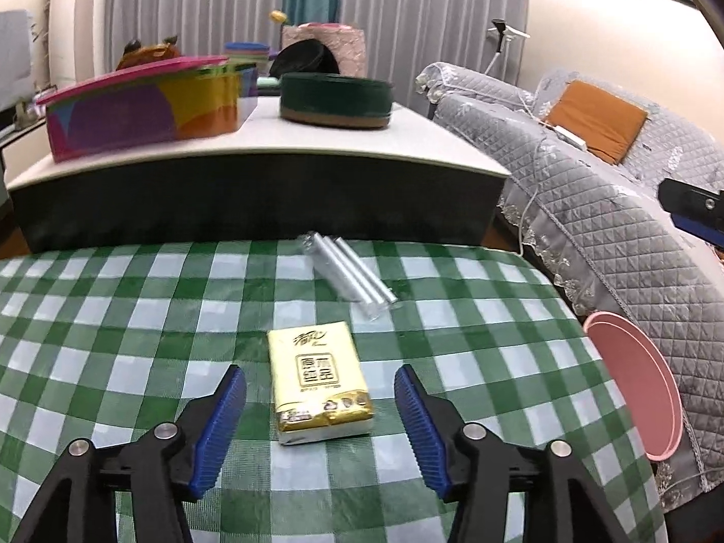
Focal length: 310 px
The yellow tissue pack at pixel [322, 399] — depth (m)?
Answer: 0.162 m
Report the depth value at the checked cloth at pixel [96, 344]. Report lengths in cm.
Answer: 19.9 cm
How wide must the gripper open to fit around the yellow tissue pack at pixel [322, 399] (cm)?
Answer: 5.2 cm
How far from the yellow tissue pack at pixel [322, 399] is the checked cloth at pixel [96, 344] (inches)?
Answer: 7.2 in
